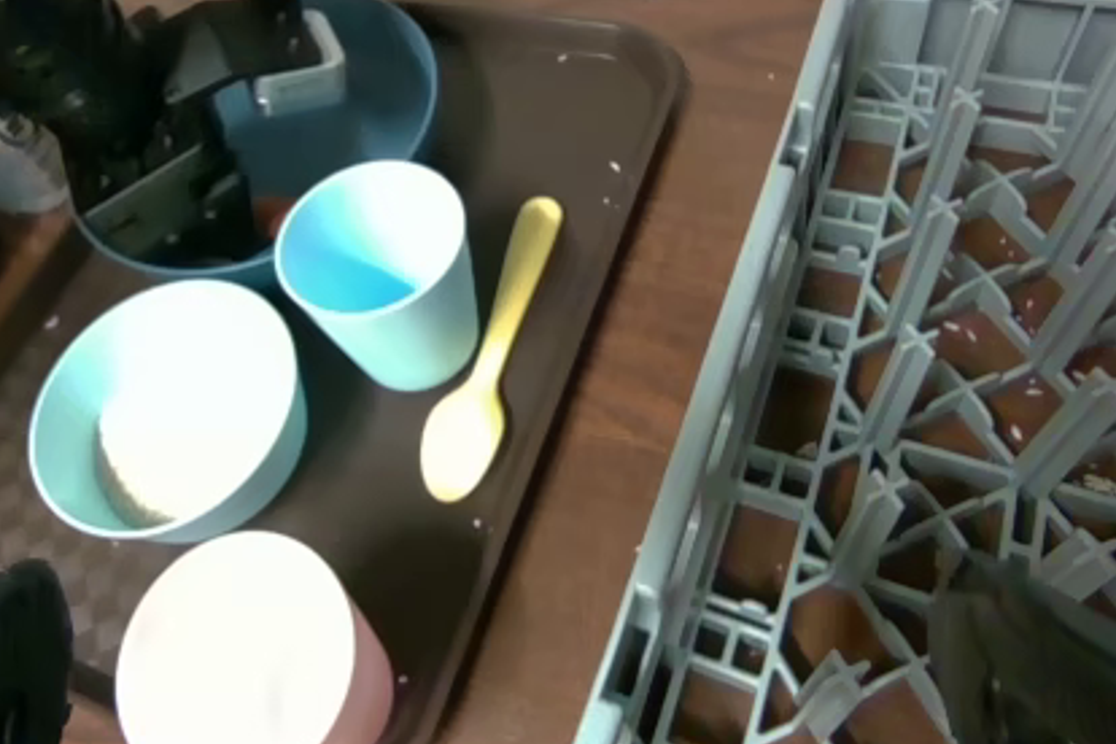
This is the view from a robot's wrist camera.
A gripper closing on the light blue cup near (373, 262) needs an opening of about 97 millimeters.
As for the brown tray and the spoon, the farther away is the brown tray.
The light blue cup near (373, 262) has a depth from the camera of 389 millimeters.
